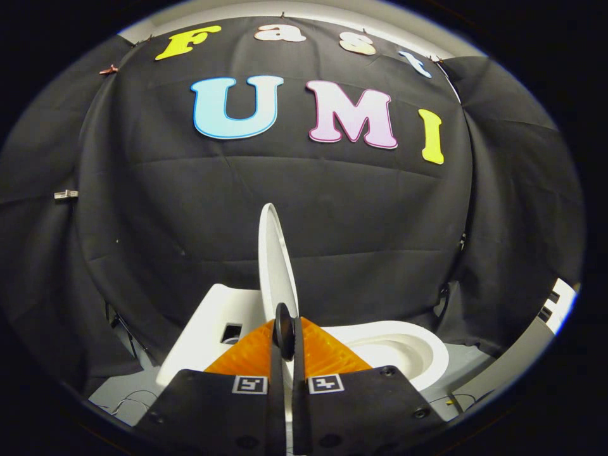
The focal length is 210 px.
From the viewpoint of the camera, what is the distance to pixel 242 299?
438mm

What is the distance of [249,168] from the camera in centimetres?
62.6

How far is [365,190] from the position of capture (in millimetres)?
735

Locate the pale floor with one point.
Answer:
(131, 399)

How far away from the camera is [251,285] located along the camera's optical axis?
2.314 feet

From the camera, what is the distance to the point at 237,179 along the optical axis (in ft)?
2.045

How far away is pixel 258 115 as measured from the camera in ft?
1.948

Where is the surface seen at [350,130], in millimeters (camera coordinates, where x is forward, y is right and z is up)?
(676, 177, 414)

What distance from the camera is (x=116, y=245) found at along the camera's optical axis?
55.1 cm

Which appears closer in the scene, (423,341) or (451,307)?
(423,341)

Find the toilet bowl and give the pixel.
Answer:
[403,354]

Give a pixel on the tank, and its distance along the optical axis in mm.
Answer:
(207, 323), 317 mm

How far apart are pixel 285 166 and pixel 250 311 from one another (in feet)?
1.667

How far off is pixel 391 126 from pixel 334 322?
3.254ft

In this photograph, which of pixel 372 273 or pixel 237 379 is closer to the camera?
pixel 237 379

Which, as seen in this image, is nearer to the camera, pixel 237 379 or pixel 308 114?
pixel 237 379

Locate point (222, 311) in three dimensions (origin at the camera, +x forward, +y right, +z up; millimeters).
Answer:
(371, -165, -196)

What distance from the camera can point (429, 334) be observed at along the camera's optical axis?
48.5 cm

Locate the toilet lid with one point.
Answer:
(275,263)

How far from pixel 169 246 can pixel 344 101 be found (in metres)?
0.891

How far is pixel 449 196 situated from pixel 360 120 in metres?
0.600

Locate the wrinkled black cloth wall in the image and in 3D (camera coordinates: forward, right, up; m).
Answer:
(163, 209), at (0.578, -0.468, 0.078)
